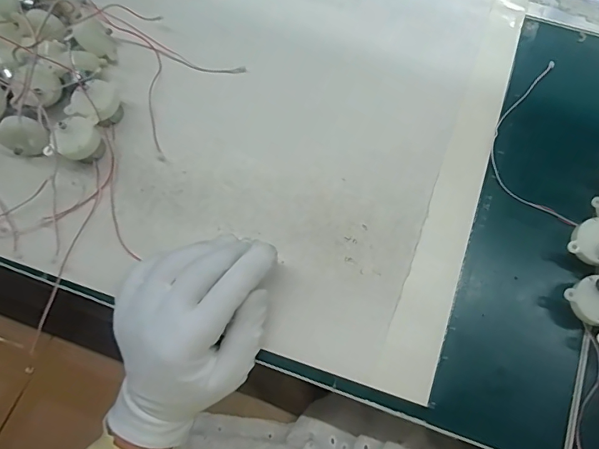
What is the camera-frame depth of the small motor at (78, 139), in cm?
35.1
